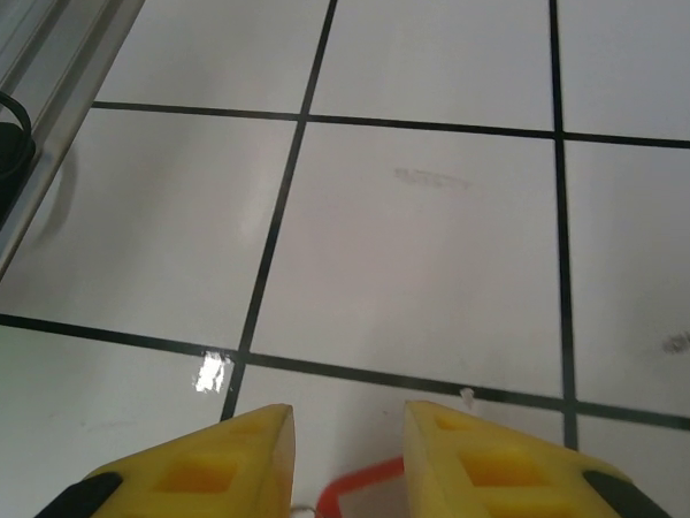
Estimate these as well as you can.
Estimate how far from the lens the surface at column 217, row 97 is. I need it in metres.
Its depth is about 0.195 metres.
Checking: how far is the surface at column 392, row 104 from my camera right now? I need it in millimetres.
About 186 millimetres.
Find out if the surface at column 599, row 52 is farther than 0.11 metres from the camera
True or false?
true
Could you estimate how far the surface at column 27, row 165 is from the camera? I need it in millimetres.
The camera is 181 millimetres from the surface at column 27, row 165.
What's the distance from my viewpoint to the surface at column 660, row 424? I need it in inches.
5.1 inches or so.
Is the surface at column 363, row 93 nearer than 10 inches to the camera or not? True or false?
true
